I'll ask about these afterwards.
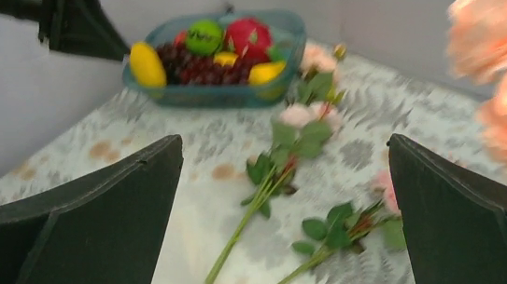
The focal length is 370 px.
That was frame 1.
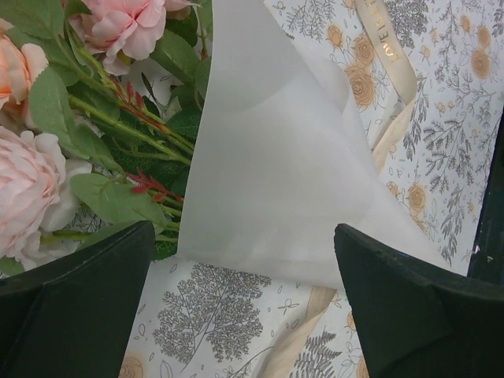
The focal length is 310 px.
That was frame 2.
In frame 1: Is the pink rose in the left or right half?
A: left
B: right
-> B: right
